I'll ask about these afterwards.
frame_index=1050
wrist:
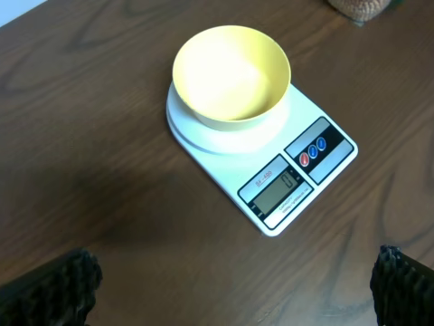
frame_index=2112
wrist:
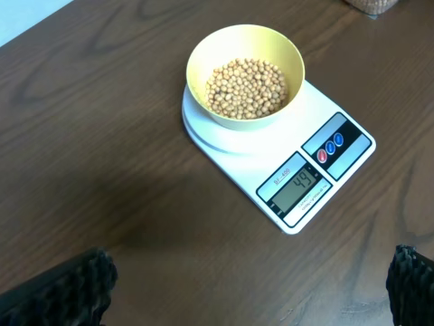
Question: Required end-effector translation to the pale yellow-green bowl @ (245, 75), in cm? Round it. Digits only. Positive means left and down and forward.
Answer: (+1, -2, +27)

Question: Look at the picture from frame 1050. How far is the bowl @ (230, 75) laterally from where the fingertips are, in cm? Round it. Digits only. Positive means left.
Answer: +1

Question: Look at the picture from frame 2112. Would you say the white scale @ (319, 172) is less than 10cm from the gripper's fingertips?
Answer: No

